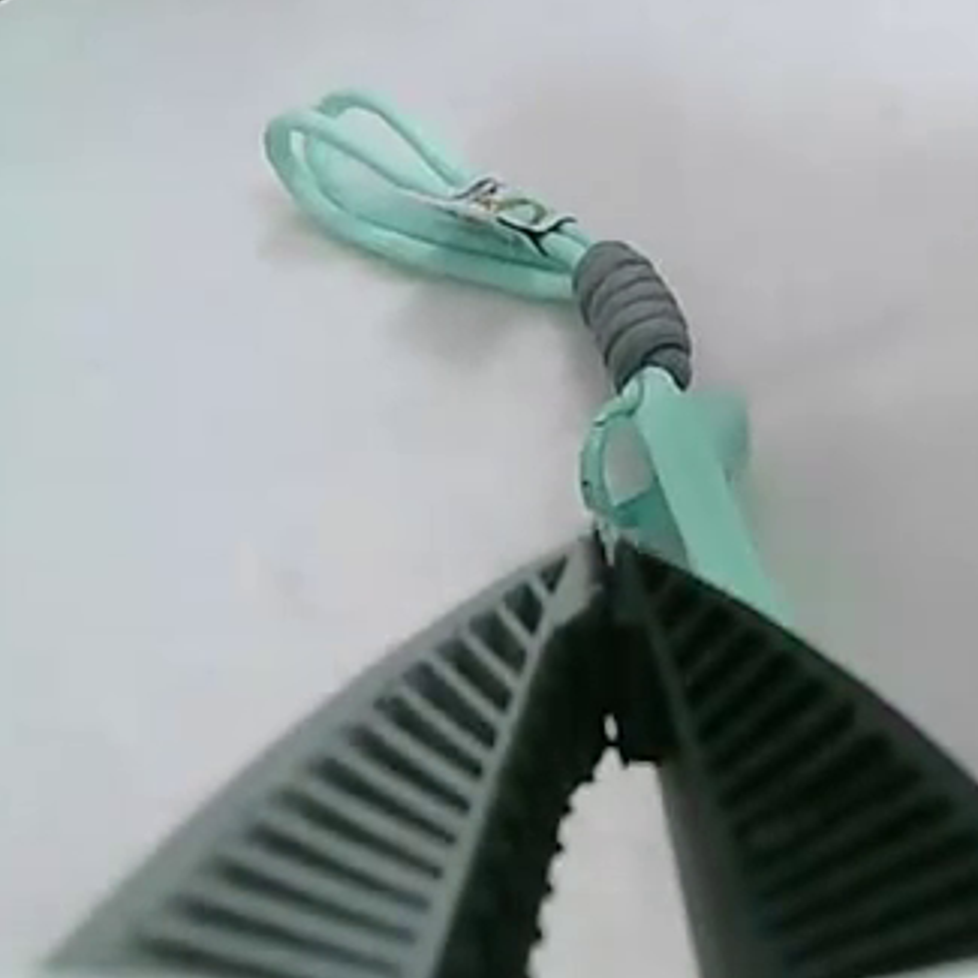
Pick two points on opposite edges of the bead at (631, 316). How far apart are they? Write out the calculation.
Physical size: about 1.8 cm
Endpoints: (592, 334), (675, 298)
Size in the image = sqrt((675 - 592)^2 + (334 - 298)^2) = 90 px
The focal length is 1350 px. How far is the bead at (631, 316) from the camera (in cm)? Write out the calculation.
Depth = focal length * physical size / size in the image = 1350 * 1.8 / 90 = 27.0 cm
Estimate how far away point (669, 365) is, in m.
0.26
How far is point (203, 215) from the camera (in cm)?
35.1
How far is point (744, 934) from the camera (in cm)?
8.6
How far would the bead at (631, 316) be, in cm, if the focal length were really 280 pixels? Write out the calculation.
Depth = focal length * physical size / size in the image = 280 * 1.8 / 90 = 5.6 cm
